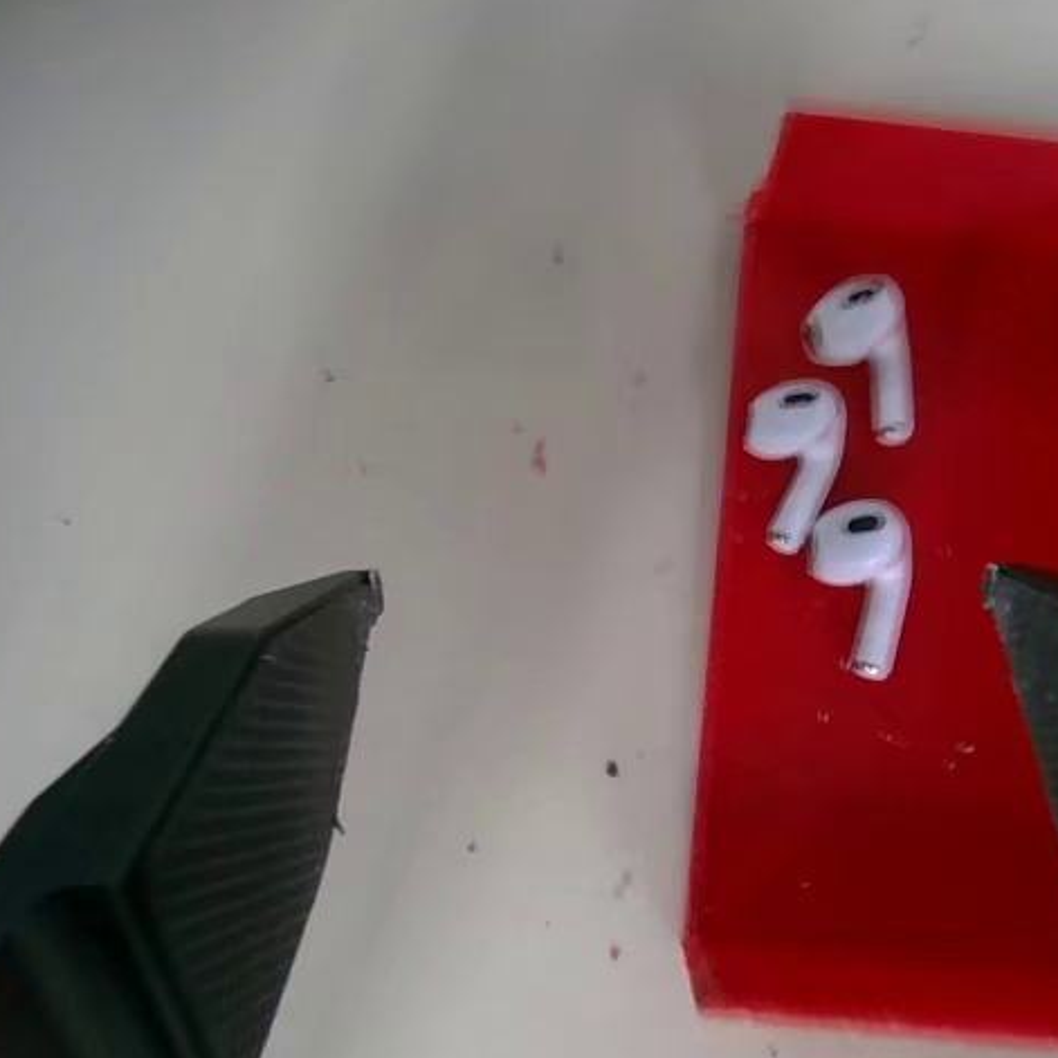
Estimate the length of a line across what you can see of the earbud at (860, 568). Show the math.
Physical size ≈ 3.3 cm
Endpoints: (860, 502), (860, 675)
Size in the image = 675 - 502 = 173 px
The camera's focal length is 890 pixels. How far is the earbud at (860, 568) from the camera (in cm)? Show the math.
Depth = focal length * physical size / size in the image = 890 * 3.3 / 173 = 17.0 cm
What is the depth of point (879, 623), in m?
0.169
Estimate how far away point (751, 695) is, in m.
0.175
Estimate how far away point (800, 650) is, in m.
0.176
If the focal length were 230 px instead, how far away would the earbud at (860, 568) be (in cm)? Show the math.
Depth = focal length * physical size / size in the image = 230 * 3.3 / 173 = 4.4 cm
